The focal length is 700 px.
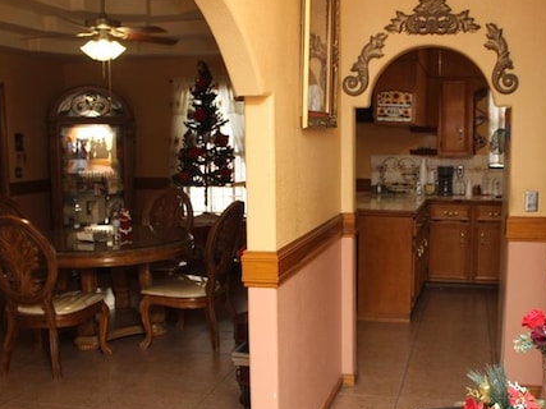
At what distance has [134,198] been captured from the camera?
315 inches

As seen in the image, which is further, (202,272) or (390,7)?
(202,272)

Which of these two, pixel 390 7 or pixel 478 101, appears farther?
pixel 478 101

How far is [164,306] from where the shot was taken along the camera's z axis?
5138 millimetres

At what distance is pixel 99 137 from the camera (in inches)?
305

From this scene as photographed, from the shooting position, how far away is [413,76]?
5.68 m

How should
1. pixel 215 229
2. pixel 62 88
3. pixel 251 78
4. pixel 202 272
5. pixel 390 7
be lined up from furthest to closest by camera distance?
1. pixel 62 88
2. pixel 202 272
3. pixel 215 229
4. pixel 390 7
5. pixel 251 78

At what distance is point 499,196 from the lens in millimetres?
6661

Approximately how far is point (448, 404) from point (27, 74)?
5.72m

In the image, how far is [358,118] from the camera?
628cm

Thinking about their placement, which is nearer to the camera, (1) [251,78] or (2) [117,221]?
(1) [251,78]

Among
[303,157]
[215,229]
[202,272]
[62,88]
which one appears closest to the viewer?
[303,157]

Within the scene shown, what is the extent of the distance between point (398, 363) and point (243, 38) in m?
2.80

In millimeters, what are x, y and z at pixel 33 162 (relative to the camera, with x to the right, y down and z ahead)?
(-2564, -443, 7710)

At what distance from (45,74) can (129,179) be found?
57.3 inches

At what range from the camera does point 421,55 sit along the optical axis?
592 centimetres

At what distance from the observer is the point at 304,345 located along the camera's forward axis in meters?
3.31

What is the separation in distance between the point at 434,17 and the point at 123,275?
3.18m

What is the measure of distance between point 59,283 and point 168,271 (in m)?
0.90

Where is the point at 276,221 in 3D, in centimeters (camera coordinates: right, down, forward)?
(2, 7, 284)

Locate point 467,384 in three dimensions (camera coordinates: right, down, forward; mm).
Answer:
(1184, 1095, 4165)

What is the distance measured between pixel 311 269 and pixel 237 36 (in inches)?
53.1

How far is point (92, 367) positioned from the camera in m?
4.60
